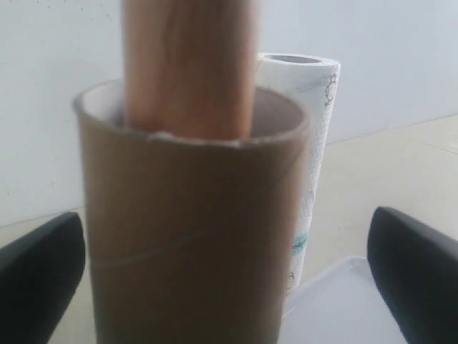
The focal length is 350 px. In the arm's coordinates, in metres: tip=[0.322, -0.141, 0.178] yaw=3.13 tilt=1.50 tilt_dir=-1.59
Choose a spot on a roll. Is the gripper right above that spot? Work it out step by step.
Roll: pixel (308, 79)
Spot straight below the gripper: below the image
Offset right in the image ≈ 0.063 m
Offset up in the image ≈ 0.190 m
Image right, in the arm's axes = (cos(yaw), sin(yaw)) = (cos(3.13), sin(3.13)) = (-1.000, 0.012)
Image up, in the arm's axes = (-sin(yaw), cos(yaw)) = (-0.012, -1.000)
Move = offset right · image right + offset up · image up = 0.063 · (-1.000, 0.012) + 0.190 · (-0.012, -1.000) = (-0.065, -0.189) m
New position = tip + move = (0.322, -0.141) + (-0.065, -0.189) = (0.257, -0.330) m
Length of the move = √((-0.065)² + (-0.189)²) = 0.200 m
Lined up (within 0.02 m)? 0.200 ≥ 0.02, so no
